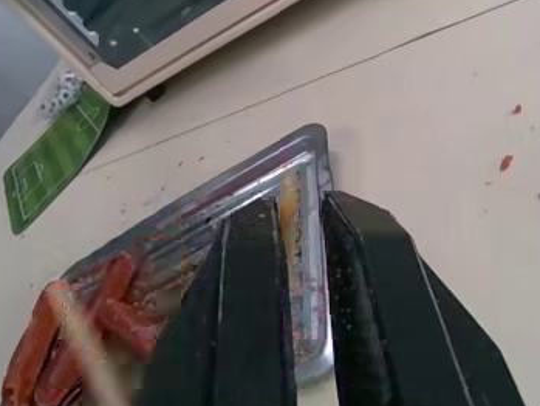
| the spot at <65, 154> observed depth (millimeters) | 607 |
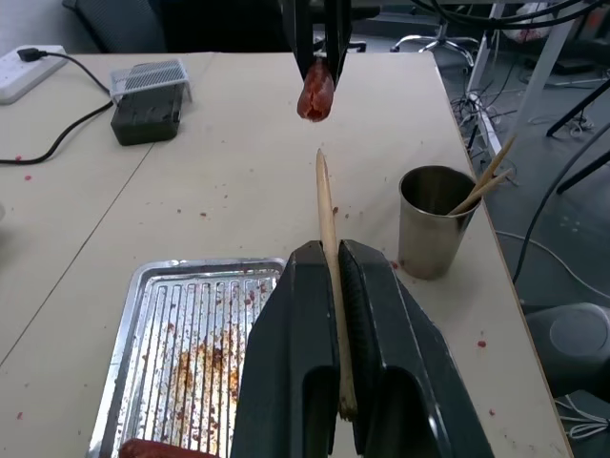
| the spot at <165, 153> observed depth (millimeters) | 503 |
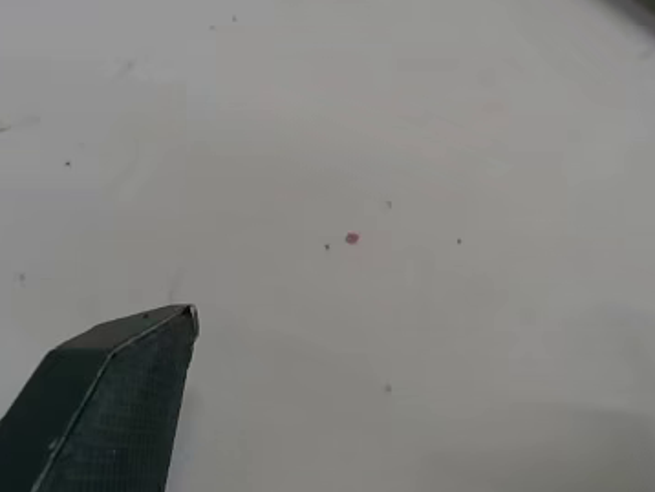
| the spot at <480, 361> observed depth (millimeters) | 113 |
